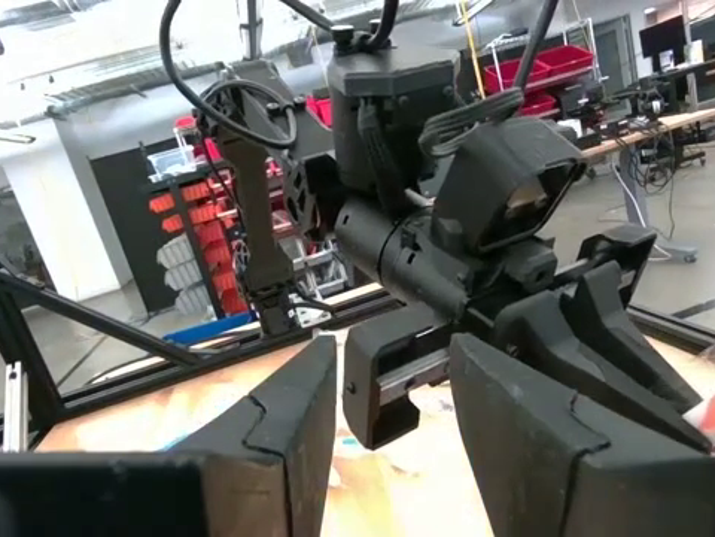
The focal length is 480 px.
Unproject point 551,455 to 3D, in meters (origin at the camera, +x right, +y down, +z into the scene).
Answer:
(0.025, 0.025, 0.064)

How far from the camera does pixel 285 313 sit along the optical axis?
0.739 m

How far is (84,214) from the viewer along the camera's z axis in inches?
194.64

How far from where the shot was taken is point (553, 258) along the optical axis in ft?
0.724

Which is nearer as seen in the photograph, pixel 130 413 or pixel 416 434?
pixel 416 434

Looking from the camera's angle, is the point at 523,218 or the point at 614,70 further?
the point at 614,70

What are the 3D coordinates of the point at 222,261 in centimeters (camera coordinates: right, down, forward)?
(-72.2, -3.5, 256.5)

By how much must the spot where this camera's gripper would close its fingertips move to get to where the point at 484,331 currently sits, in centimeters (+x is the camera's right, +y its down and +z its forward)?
(4.6, 0.7, 9.4)

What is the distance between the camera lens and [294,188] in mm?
327

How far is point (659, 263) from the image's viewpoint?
8.901 ft

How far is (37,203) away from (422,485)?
18.619 ft

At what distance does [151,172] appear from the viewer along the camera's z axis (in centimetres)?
279.0

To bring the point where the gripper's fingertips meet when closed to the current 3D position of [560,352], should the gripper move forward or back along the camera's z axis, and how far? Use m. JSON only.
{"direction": "forward", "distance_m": 0.081}

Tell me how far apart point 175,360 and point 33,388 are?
7.59 inches

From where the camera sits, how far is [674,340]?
1.482 ft

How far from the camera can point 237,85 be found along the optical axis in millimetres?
417

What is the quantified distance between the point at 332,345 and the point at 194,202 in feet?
8.428

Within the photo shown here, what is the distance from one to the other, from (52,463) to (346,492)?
0.384 m

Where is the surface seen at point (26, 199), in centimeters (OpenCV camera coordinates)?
(-341.3, -71.2, 484.5)

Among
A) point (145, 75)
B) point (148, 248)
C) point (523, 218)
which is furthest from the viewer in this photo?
point (145, 75)

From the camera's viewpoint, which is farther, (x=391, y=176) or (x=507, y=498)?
(x=391, y=176)

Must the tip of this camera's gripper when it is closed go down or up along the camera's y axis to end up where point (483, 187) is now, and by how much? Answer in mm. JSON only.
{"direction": "up", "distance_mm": 54}

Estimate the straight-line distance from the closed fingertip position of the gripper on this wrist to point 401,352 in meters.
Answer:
0.087

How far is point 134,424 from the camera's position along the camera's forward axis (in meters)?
0.605

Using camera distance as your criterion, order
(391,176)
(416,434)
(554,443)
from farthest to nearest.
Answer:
(416,434) → (391,176) → (554,443)

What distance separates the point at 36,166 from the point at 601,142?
5.099m
